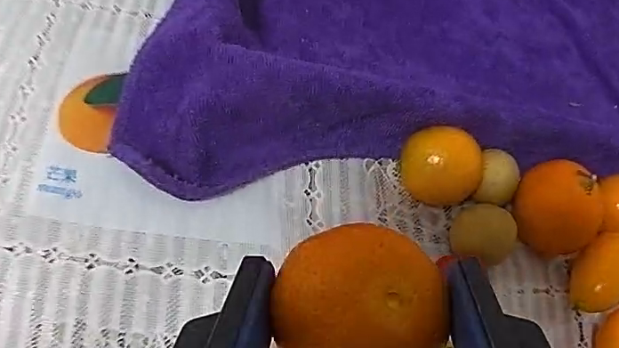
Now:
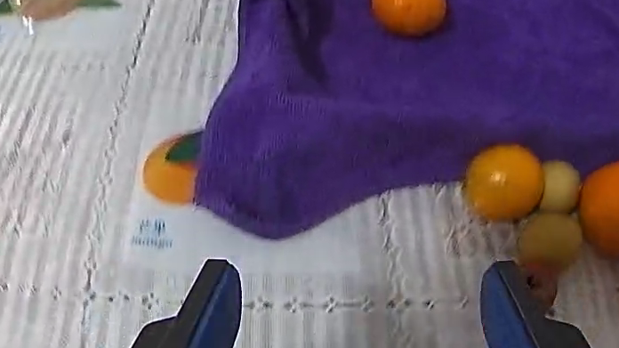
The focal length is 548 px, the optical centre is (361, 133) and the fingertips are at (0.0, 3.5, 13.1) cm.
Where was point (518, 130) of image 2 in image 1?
[462, 113]
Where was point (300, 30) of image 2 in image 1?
out of view
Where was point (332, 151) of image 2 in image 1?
[263, 111]
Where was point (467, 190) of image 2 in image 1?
[400, 168]
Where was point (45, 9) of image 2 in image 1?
out of view
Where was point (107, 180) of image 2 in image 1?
[19, 117]
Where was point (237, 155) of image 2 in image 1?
[160, 104]
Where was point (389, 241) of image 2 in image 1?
[312, 215]
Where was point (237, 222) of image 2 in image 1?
[153, 177]
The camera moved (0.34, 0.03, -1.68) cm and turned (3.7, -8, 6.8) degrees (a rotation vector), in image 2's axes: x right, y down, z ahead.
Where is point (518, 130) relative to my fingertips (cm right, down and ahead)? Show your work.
In image 1: (462, 113)
Lens distortion: too large to triangulate
Estimated depth ≈ 23.3 cm
Right of the camera ≈ 6.9 cm
Down from the camera ≈ -0.1 cm
From the fingertips = (right, down, depth) − fingertips = (6.9, -0.1, 23.3) − (0.0, 3.5, 13.1) = (6.9, -3.6, 10.2) cm
Between the fingers? no
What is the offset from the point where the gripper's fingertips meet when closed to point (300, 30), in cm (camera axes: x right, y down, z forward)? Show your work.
In image 1: out of view, so can't triangulate
Estimated depth ≈ 26.8 cm
Right of the camera = (x − centre x) × depth ÷ focal length = (300 − 361) × 26.8 ÷ 548 = -3.0 cm
Down from the camera = (y − centre y) × depth ÷ focal length = (30 − 133) × 26.8 ÷ 548 = -5.0 cm
From the fingertips = (right, down, depth) − fingertips = (-3.0, -5.0, 26.8) − (0.0, 3.5, 13.1) = (-3.0, -8.5, 13.7) cm
Between the fingers? no
